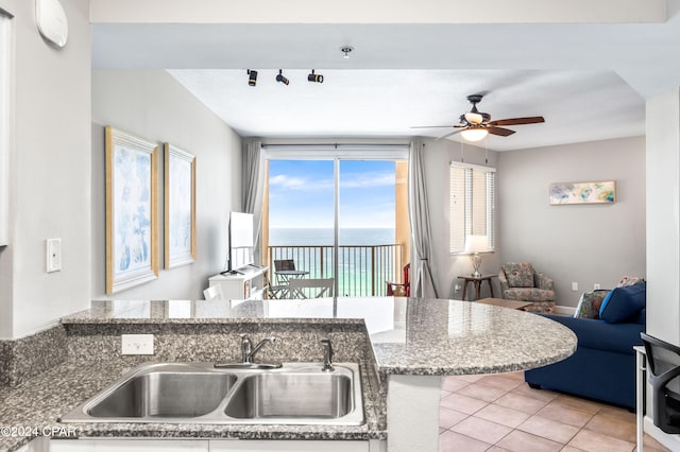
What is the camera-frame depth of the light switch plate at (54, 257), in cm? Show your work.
Opposite edges: (53, 238), (53, 272)
True span parallel to the image plane ≈ 12.0 cm
Span in pixels = 272 − 238 = 34 px
Focal length ≈ 440 px
Depth = focal length × true span ÷ span in pixels = 440 × 12.0 ÷ 34 = 155.3 cm
